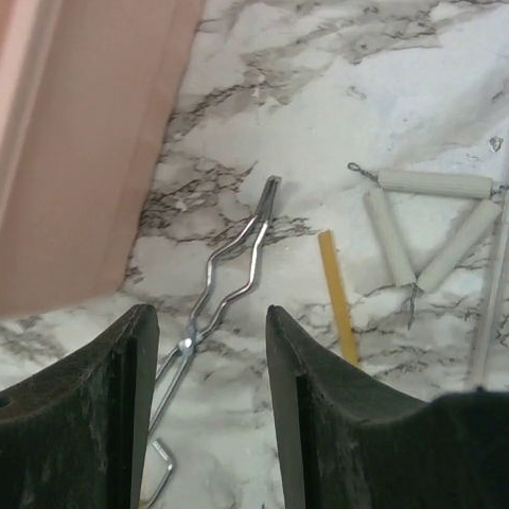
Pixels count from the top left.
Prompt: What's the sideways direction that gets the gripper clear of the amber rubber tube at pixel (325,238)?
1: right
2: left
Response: 2

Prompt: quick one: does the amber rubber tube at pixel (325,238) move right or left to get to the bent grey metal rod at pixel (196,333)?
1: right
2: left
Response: 2

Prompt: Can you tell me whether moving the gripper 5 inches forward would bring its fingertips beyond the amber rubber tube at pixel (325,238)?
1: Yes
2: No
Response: 1

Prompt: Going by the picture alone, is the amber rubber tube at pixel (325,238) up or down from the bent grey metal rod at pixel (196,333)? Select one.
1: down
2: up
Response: 2

